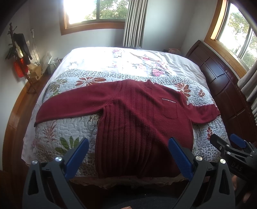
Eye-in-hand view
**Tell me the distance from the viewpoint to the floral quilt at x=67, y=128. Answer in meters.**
0.363

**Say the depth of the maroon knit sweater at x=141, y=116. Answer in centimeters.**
41.1

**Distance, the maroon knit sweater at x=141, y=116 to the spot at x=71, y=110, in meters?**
0.318

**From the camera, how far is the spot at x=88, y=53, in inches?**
43.4

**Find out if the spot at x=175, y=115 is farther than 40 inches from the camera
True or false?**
False.

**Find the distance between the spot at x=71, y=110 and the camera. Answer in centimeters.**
40.6

